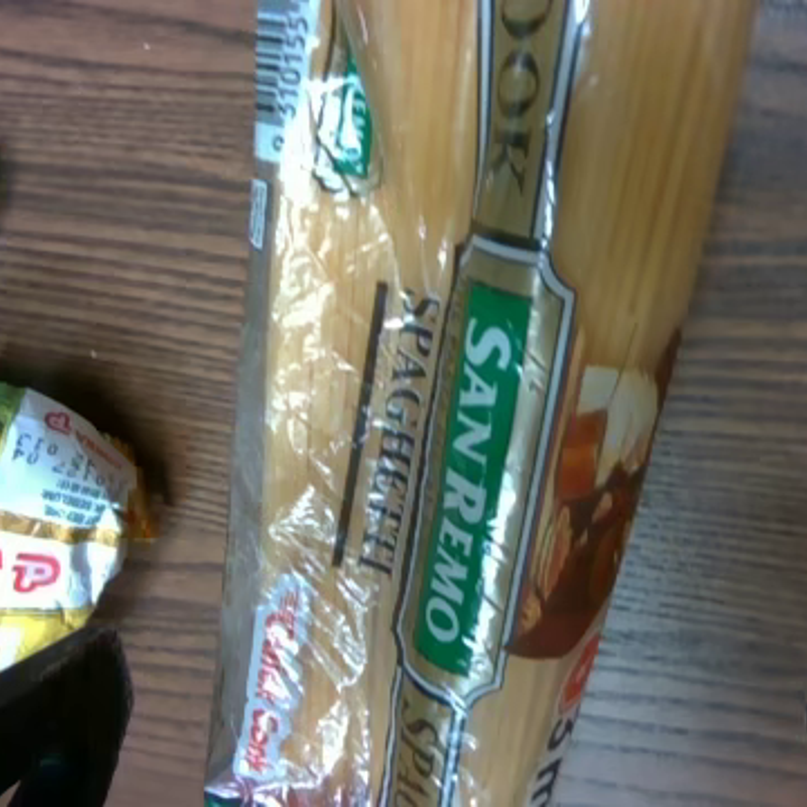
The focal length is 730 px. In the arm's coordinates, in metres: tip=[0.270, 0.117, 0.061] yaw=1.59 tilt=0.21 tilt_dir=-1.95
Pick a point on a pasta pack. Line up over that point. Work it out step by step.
Pasta pack: at (489, 135)
Going straight down, the gripper lands at: (494, 566)
Error right in the picture ≈ -0.003 m
Error up in the picture ≈ 0.066 m
Picture right, in the arm's axes = (cos(yaw), sin(yaw)) = (cos(1.59), sin(1.59)) = (-0.019, 1.000)
Picture up, in the arm's axes = (-sin(yaw), cos(yaw)) = (-1.000, -0.019)
Move = error right × picture right + error up × picture up = -0.003 × (-0.019, 1.000) + 0.066 × (-1.000, -0.019) = (-0.066, -0.004) m
New position = tip + move = (0.270, 0.117) + (-0.066, -0.004) = (0.204, 0.113) m
Length of the move = √((-0.066)² + (-0.004)²) = 0.066 m
Lined up already (within 0.02 m)? 0.066 ≥ 0.02, so no
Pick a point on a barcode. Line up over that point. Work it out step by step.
Barcode: at (285, 36)
Going straight down, the gripper lands at: (494, 566)
Error right in the picture ≈ -0.036 m
Error up in the picture ≈ 0.080 m
Picture right, in the arm's axes = (cos(yaw), sin(yaw)) = (cos(1.59), sin(1.59)) = (-0.019, 1.000)
Picture up, in the arm's axes = (-sin(yaw), cos(yaw)) = (-1.000, -0.019)
Move = error right × picture right + error up × picture up = -0.036 × (-0.019, 1.000) + 0.080 × (-1.000, -0.019) = (-0.079, -0.038) m
New position = tip + move = (0.270, 0.117) + (-0.079, -0.038) = (0.191, 0.079) m
Length of the move = √((-0.079)² + (-0.038)²) = 0.088 m
Lined up already (within 0.02 m)? 0.088 ≥ 0.02, so no
